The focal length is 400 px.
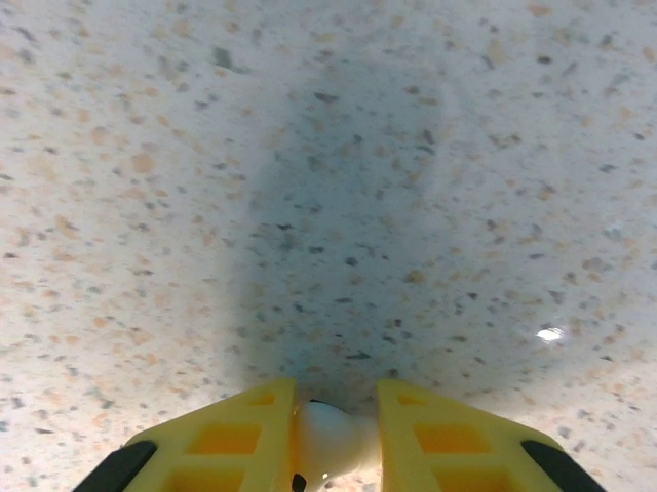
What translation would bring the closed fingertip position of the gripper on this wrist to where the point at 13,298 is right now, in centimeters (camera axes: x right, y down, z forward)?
(-7.6, -2.3, 0.1)

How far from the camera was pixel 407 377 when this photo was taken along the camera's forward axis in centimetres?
9.2

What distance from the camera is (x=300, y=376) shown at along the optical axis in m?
0.09

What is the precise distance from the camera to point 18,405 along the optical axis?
10.3 centimetres

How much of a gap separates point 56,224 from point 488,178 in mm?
93

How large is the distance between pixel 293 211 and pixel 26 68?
0.06 m

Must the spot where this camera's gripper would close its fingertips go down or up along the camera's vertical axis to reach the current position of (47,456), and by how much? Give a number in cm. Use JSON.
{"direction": "down", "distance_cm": 2.1}

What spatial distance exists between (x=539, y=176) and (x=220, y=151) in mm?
63

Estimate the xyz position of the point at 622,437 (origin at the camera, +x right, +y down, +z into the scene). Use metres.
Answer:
(0.068, 0.043, 0.092)

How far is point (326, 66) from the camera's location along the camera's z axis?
75mm

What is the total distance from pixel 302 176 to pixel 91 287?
0.06 metres

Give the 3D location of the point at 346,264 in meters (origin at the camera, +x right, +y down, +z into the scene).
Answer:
(0.004, 0.003, 0.086)

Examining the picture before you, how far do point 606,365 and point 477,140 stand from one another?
2.27 inches

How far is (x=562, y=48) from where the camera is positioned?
0.07 metres

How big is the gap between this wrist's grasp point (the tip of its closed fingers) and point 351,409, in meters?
0.006

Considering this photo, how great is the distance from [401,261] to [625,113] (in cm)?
5.0

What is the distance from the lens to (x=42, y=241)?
9.0cm

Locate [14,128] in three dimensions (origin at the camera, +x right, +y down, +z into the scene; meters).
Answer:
(-0.066, -0.025, 0.083)

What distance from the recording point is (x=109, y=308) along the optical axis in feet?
0.30

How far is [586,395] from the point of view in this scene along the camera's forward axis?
9.0 cm

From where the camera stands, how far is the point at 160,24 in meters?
0.08

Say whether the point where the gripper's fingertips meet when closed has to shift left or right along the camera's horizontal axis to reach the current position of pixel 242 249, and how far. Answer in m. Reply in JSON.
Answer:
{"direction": "left", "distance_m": 0.020}
